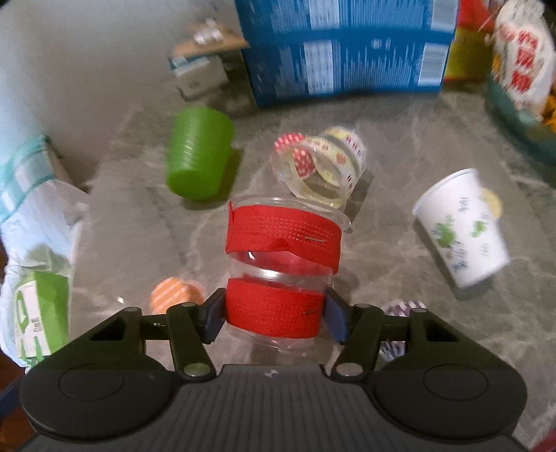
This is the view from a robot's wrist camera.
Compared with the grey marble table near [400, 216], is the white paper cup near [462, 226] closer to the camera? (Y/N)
Y.
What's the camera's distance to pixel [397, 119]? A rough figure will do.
About 29 cm.
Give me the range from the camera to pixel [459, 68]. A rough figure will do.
About 29 cm.
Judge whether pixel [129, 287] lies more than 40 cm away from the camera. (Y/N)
N.
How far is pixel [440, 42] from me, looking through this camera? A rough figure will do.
About 24 cm.
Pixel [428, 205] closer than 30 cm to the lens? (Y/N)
Y.
